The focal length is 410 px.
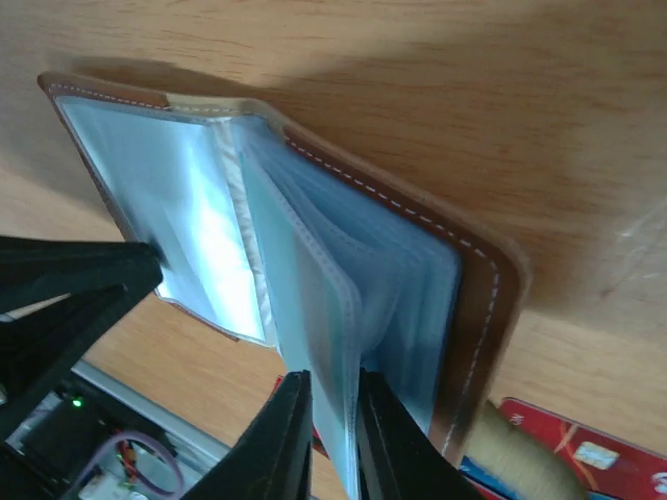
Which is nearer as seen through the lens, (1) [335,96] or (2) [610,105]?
(2) [610,105]

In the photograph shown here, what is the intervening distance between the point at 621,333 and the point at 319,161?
79 millimetres

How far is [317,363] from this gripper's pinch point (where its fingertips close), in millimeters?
13

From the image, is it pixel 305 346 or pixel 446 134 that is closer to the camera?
pixel 446 134

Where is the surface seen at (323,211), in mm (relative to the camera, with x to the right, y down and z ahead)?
(-2, -8, 97)

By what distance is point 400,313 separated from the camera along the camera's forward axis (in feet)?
0.318

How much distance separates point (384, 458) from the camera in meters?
0.062

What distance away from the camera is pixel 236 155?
108mm

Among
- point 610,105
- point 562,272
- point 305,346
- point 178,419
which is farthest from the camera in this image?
point 178,419

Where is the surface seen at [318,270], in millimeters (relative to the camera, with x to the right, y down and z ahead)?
(-3, 5, 88)

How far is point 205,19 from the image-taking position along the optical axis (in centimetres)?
9.5

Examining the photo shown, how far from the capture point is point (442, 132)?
8.4cm

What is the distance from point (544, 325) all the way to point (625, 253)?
2.8cm

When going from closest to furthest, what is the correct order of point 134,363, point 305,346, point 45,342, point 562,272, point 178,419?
point 562,272, point 305,346, point 45,342, point 134,363, point 178,419

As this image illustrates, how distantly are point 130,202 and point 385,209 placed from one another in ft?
0.331

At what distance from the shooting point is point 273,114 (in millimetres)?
100

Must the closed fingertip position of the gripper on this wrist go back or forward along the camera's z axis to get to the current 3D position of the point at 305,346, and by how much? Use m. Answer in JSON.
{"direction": "forward", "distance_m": 0.019}

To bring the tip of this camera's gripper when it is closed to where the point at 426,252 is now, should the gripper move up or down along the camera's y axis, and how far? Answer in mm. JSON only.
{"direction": "up", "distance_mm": 33}

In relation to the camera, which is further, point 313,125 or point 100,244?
point 100,244

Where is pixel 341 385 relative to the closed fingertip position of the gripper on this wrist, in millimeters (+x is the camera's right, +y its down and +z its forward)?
(2, -2, -3)

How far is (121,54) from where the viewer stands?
0.380 feet

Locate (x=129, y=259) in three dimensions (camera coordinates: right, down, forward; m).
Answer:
(-0.073, 0.005, 0.149)

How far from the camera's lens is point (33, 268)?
0.128 metres

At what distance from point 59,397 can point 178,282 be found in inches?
13.88

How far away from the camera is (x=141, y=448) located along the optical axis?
400 mm

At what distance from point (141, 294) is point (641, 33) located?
0.163 meters

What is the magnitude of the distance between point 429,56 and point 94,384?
1.417 feet
